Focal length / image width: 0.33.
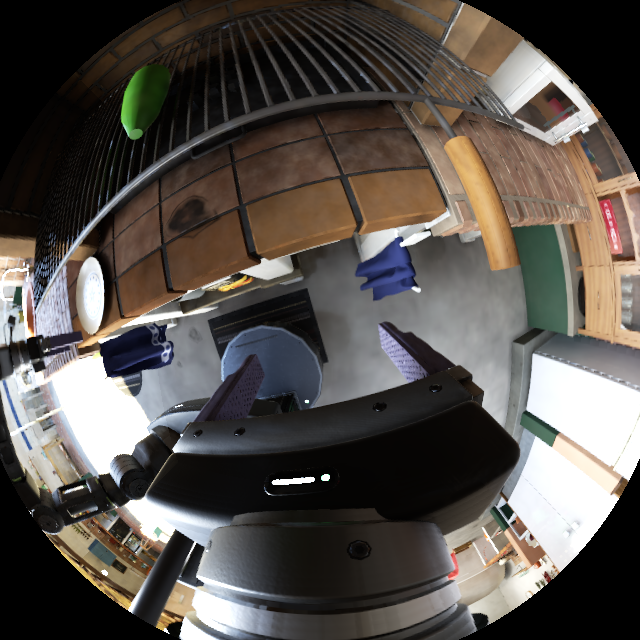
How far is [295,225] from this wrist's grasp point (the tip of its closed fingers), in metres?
0.248

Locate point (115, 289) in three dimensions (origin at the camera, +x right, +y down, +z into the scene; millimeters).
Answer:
(-526, -78, 353)

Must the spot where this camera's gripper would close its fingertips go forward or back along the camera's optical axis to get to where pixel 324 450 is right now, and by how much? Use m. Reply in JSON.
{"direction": "back", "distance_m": 0.134}

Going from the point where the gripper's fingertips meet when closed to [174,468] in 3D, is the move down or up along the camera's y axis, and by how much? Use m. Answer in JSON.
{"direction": "down", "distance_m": 0.022}

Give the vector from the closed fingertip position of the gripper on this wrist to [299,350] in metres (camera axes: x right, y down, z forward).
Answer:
(-0.105, 0.129, 0.887)

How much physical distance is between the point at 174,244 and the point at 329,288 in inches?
39.68

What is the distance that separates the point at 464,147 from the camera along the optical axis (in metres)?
0.093

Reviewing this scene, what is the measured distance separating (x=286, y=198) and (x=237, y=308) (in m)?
1.096

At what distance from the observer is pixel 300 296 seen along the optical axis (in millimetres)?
1284

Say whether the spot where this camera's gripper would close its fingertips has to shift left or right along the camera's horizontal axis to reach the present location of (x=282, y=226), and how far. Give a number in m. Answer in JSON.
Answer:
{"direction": "left", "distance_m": 0.064}

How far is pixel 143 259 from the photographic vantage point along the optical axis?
0.348 m

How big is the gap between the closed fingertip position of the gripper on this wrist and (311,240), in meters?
0.244

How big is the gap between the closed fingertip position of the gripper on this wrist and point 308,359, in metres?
0.912

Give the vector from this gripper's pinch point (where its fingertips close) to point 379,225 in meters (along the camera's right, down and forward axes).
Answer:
(0.114, -0.207, 0.177)

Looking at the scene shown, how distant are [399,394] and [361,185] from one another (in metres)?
0.378

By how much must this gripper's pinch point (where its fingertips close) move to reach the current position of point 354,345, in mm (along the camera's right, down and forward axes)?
(220, 134, 1136)

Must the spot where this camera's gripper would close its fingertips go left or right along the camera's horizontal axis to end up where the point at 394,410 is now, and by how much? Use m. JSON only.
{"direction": "right", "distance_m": 0.024}

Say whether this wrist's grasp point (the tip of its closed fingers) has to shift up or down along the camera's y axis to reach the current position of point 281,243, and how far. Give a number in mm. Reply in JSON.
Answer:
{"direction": "up", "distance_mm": 159}

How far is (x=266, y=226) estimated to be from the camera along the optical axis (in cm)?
33.6

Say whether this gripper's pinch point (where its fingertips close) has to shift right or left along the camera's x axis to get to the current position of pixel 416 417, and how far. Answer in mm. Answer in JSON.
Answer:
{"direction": "right", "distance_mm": 29}
